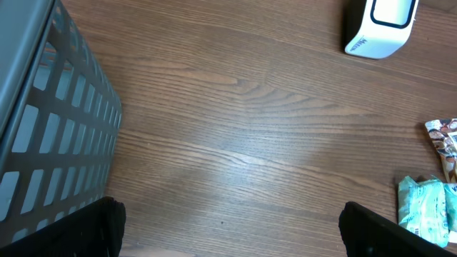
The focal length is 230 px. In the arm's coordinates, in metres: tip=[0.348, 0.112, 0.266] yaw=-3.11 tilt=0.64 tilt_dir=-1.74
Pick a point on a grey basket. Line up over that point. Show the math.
Grey basket: pixel (61, 111)
Going straight down, the gripper lands at: (202, 179)
Offset right in the image ~ -0.104 m
Offset up in the image ~ 0.054 m
Image right, in the arm's axes = (cos(yaw), sin(yaw)) = (cos(-3.11), sin(-3.11)) = (-1.000, -0.032)
Image up, in the arm's axes = (-sin(yaw), cos(yaw)) = (0.032, -1.000)
Move = offset right * image right + offset up * image up = -0.104 * (-1.000, -0.032) + 0.054 * (0.032, -1.000) = (0.106, -0.051) m
Target = tip + move = (0.348, 0.112) + (0.106, -0.051) = (0.454, 0.061) m
Distance to move = sqrt(0.106**2 + (-0.051)**2) = 0.118 m
Lined up to begin with (within 0.02 m)? 0.118 >= 0.02, so no
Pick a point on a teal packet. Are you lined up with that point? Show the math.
Teal packet: pixel (423, 217)
Going straight down, the gripper lands at: (202, 179)
Offset right in the image ~ 0.362 m
Offset up in the image ~ -0.060 m
Image right, in the arm's axes = (cos(yaw), sin(yaw)) = (cos(-3.11), sin(-3.11)) = (-1.000, -0.032)
Image up, in the arm's axes = (-sin(yaw), cos(yaw)) = (0.032, -1.000)
Move = offset right * image right + offset up * image up = 0.362 * (-1.000, -0.032) + (-0.060) * (0.032, -1.000) = (-0.364, 0.048) m
Target = tip + move = (0.348, 0.112) + (-0.364, 0.048) = (-0.016, 0.160) m
Distance to move = sqrt((-0.364)**2 + 0.048**2) = 0.367 m
Lined up (within 0.02 m)? 0.367 >= 0.02, so no
